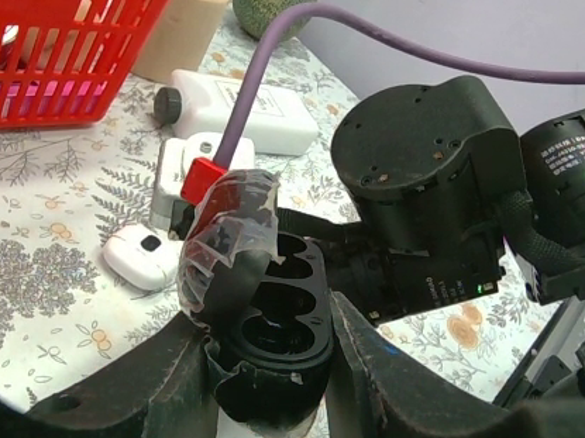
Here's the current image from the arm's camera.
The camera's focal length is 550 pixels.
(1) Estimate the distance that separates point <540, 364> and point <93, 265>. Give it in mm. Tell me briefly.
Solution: Just about 481mm.
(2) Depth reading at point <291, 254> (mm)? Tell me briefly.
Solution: Maybe 140mm.
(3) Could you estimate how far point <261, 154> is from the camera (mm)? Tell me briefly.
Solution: 616mm or so.
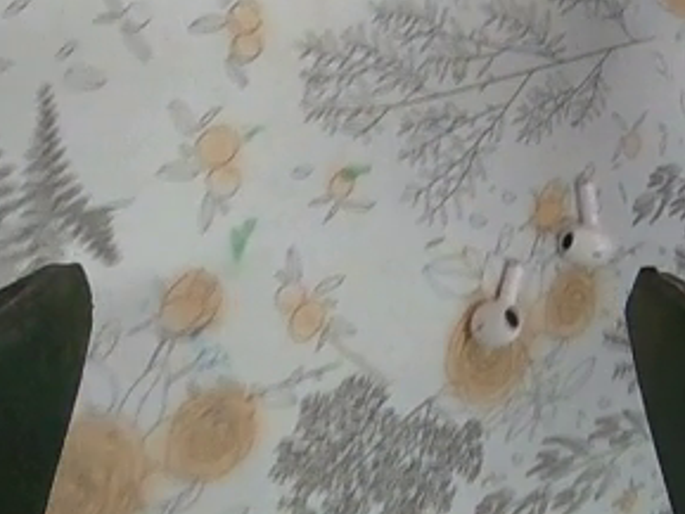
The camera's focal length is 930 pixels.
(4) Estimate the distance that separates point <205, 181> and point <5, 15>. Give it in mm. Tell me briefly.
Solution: Just about 67mm.
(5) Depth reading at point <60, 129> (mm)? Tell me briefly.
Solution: Maybe 232mm.
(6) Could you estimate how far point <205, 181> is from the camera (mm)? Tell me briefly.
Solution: 256mm or so.
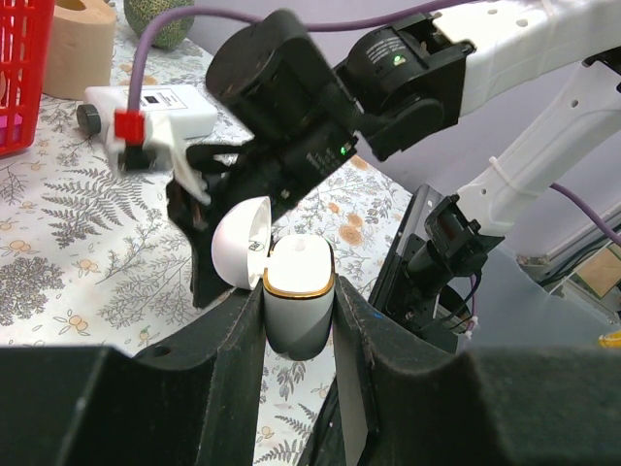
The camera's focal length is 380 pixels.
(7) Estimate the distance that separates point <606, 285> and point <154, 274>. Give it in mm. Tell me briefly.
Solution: Just about 961mm.
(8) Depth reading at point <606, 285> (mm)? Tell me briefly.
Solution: Maybe 850mm.
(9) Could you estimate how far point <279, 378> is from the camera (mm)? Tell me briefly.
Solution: 377mm or so.
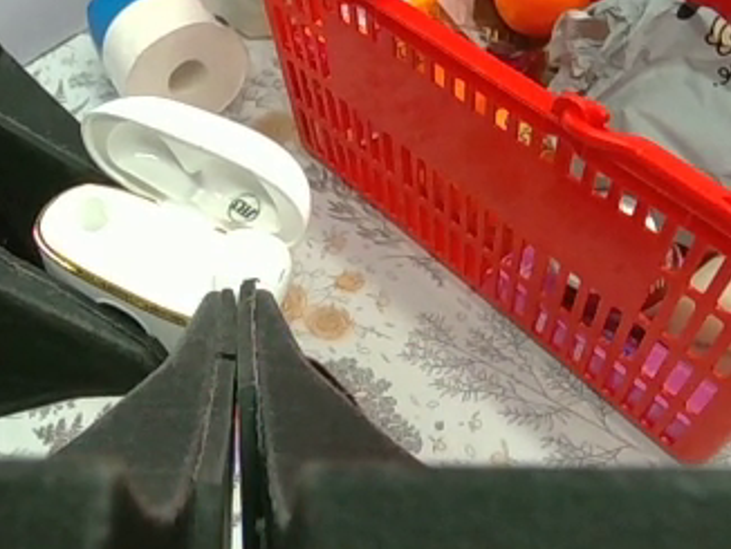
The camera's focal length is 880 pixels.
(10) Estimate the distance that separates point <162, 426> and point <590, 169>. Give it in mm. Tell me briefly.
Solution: Just about 385mm.
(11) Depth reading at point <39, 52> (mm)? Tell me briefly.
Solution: Maybe 871mm.
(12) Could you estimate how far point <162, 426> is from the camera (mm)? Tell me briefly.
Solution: 87mm or so.
